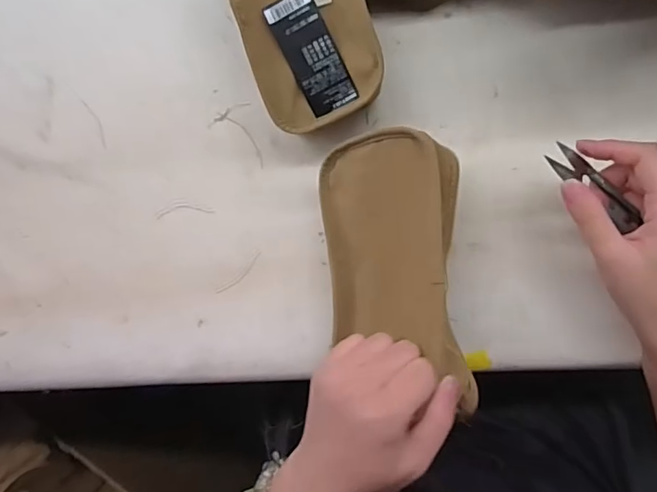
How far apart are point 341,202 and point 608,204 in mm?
178

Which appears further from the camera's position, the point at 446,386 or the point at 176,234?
the point at 176,234

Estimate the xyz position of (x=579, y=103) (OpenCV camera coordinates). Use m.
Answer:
(0.191, -0.108, 0.384)

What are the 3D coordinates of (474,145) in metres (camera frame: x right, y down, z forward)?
(0.114, -0.078, 0.393)

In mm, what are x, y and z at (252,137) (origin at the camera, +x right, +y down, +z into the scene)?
(-63, -90, 417)

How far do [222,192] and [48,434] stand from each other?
63.3 centimetres

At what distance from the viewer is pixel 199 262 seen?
16.30 inches

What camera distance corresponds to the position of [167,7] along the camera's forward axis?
0.446 m

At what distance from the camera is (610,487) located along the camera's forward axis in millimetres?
493

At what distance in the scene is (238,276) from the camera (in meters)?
0.411

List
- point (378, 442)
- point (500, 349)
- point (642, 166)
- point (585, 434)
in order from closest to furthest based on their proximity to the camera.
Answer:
point (378, 442) → point (642, 166) → point (500, 349) → point (585, 434)

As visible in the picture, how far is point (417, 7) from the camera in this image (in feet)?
1.332

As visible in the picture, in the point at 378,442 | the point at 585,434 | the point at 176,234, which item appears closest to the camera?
the point at 378,442

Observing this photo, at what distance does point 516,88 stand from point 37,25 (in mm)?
419

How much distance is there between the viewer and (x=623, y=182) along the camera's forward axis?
33.3cm

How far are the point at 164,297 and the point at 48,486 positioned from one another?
60.7 cm

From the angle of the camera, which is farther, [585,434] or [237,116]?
[585,434]

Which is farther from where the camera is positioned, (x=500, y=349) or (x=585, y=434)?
(x=585, y=434)

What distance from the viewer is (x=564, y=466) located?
484 mm

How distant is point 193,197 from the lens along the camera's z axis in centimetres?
42.1

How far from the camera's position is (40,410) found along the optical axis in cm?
80.5

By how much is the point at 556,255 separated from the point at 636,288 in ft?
0.234

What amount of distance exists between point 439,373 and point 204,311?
206mm
